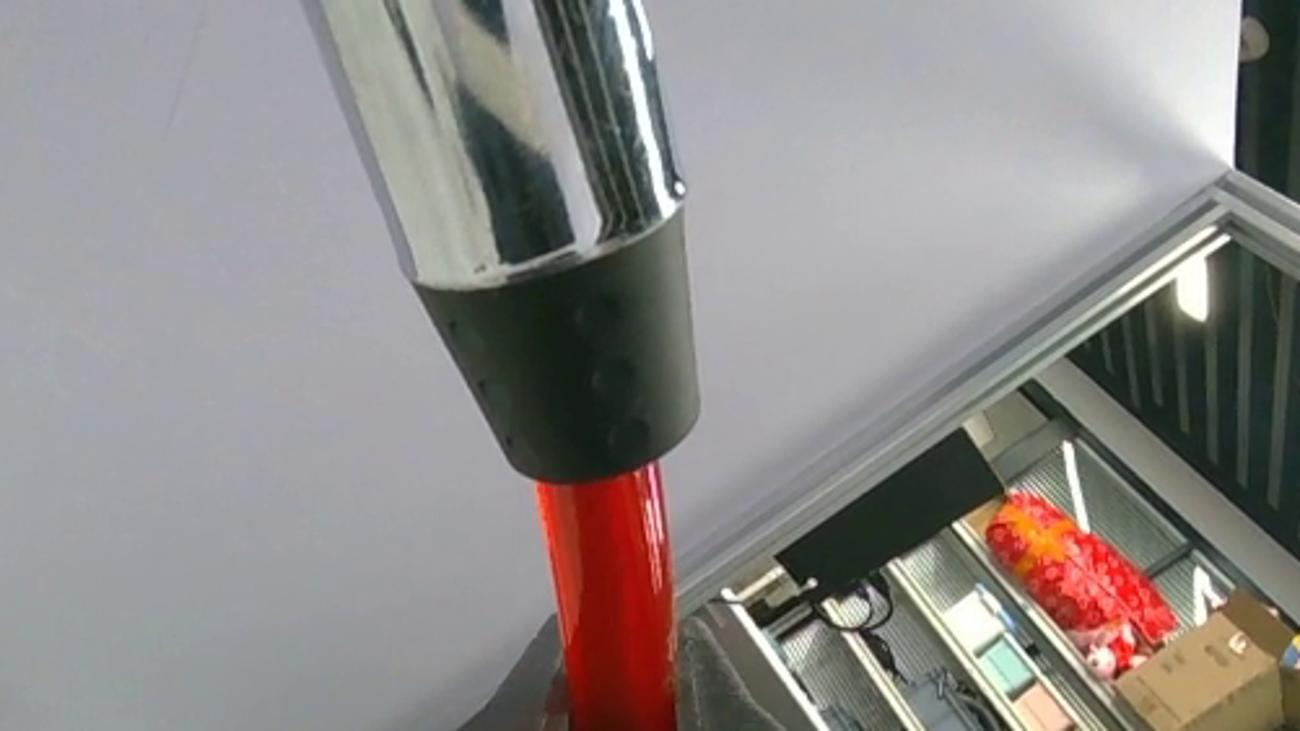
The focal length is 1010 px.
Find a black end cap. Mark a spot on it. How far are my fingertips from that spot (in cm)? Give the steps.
Where the fingertips would meet: pixel (621, 631), depth ≈ 14.9 cm
Black end cap: pixel (574, 356), depth ≈ 8.1 cm
Forward = object depth - fingertip depth = 8.1 - 14.9 = -6.8 cm
Right of the fingertips ≈ -0.2 cm
Down from the fingertips ≈ -3.1 cm
Total distance = √(forward² + right² + down²) = √((-6.8)² + (-0.2)² + (-3.1)²) = 7.5 cm
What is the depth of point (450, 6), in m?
0.066
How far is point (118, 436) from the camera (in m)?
0.536
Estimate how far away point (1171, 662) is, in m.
3.452
